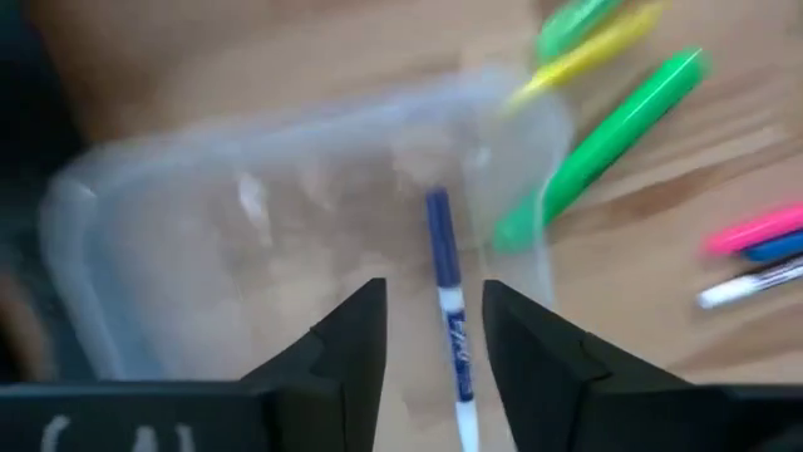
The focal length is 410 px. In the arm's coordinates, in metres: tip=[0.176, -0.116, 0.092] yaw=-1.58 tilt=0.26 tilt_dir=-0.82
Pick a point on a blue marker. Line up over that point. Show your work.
Blue marker: pixel (446, 301)
Spot straight below the gripper: (388, 236)
Offset right in the image ≈ 0.029 m
Offset up in the image ≈ -0.035 m
Image right, in the arm's axes = (cos(yaw), sin(yaw)) = (cos(-1.58), sin(-1.58)) = (-0.009, -1.000)
Image up, in the arm's axes = (-sin(yaw), cos(yaw)) = (1.000, -0.009)
Move = offset right * image right + offset up * image up = 0.029 * (-0.009, -1.000) + (-0.035) * (1.000, -0.009) = (-0.035, -0.029) m
Goal = tip + move = (0.176, -0.116) + (-0.035, -0.029) = (0.141, -0.145) m
Length of the move = sqrt((-0.035)^2 + (-0.029)^2) = 0.045 m
Lined up already (within 0.02 m)? 0.045 >= 0.02, so no
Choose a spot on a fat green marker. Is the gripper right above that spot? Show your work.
Fat green marker: pixel (602, 145)
Spot straight below the gripper: (388, 236)
Offset right in the image ≈ 0.099 m
Offset up in the image ≈ 0.045 m
Image right, in the arm's axes = (cos(yaw), sin(yaw)) = (cos(-1.58), sin(-1.58)) = (-0.009, -1.000)
Image up, in the arm's axes = (-sin(yaw), cos(yaw)) = (1.000, -0.009)
Move = offset right * image right + offset up * image up = 0.099 * (-0.009, -1.000) + 0.045 * (1.000, -0.009) = (0.044, -0.099) m
Goal = tip + move = (0.176, -0.116) + (0.044, -0.099) = (0.220, -0.215) m
Length of the move = sqrt(0.044^2 + (-0.099)^2) = 0.108 m
Lined up (within 0.02 m)? 0.108 >= 0.02, so no
